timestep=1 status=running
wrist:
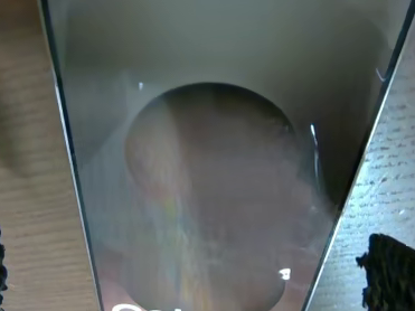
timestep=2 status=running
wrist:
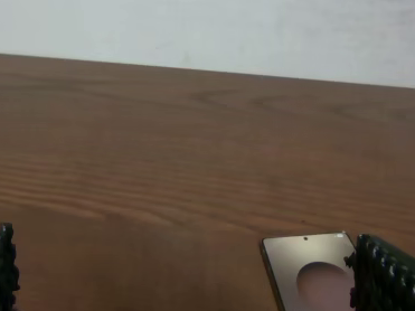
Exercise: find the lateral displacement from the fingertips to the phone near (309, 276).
right by 8.9 cm
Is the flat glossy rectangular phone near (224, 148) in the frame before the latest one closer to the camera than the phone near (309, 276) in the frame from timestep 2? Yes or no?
yes
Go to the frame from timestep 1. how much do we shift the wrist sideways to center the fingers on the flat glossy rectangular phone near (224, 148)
right by 0.9 cm
